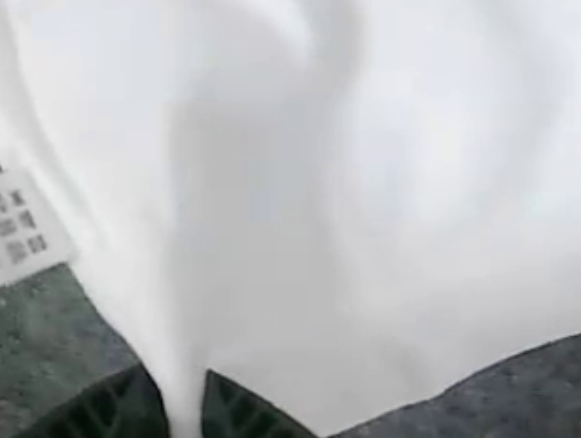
Could you tell me how far apart point (570, 383) and point (97, 404) really are, in cm? Approximately 11.6 cm
Tell me the distance from the viewpoint to point (14, 383). [cm] Approximately 22.0 cm
Can you tell me whether point (570, 383) or point (432, 18) is closer to the camera? Point (432, 18)
Judging from the image, how far is point (14, 389) from point (25, 330), in cm? Approximately 2.1 cm
Which is closer to where the photo was taken from, point (97, 404) or point (14, 389)? Point (97, 404)
Camera-to-point (527, 67) range, in cm? Approximately 15.2 cm
Estimate the distance from the camera to point (25, 330). [cm] Approximately 21.0 cm
